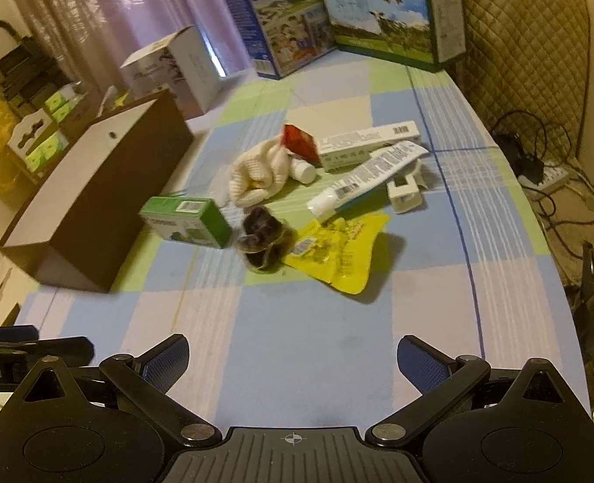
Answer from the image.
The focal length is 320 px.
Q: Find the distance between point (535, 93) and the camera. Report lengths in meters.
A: 0.555 meters
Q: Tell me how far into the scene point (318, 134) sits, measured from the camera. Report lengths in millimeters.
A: 457 millimeters
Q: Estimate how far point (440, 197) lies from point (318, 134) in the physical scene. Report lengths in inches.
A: 8.4 inches
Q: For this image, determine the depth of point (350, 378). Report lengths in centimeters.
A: 23.1 centimeters
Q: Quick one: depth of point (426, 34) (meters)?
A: 0.428 meters
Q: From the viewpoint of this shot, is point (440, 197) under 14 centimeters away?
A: No
